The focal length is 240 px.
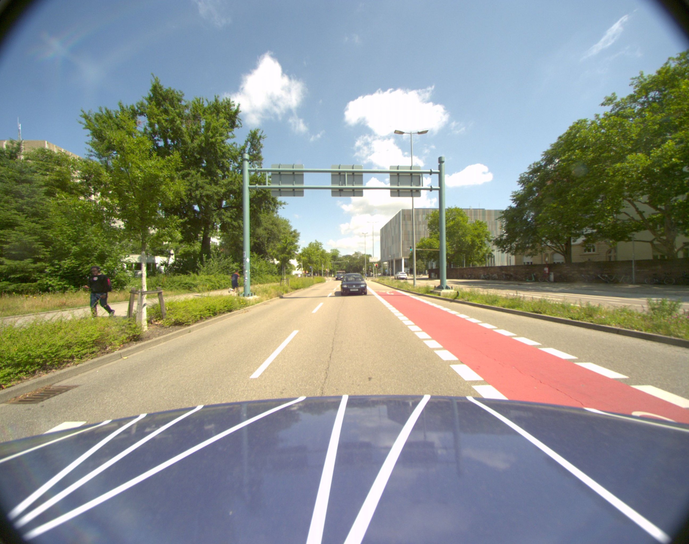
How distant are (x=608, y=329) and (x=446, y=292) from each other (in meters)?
7.46

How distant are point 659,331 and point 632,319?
5.42 ft

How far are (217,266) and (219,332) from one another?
57.3 feet

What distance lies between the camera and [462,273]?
154ft

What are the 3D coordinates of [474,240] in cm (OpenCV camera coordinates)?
(2557, -687, 4814)

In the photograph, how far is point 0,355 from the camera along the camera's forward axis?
141 inches

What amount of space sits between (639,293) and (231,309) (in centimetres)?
2585

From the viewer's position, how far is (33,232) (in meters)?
11.9

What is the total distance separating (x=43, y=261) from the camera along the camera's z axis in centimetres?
1267

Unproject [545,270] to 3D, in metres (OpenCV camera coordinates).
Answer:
(24.73, -0.58, 29.95)

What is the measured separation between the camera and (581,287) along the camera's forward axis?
21.2 metres

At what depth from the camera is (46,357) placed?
380 cm

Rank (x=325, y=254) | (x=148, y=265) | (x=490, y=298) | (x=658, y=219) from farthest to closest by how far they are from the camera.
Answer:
(x=325, y=254) → (x=148, y=265) → (x=658, y=219) → (x=490, y=298)

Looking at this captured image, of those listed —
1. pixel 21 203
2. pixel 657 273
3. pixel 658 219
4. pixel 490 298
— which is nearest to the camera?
pixel 490 298

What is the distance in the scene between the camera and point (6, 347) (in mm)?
3816

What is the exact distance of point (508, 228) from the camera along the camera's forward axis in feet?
92.8

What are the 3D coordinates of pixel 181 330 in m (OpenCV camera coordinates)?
(-4.71, 1.59, 6.95)

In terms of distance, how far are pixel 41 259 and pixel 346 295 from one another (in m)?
16.1

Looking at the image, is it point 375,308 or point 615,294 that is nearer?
point 375,308

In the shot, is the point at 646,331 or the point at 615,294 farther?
the point at 615,294

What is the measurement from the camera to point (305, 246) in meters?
78.6

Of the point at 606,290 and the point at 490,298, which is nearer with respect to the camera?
the point at 490,298

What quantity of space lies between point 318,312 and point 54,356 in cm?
730
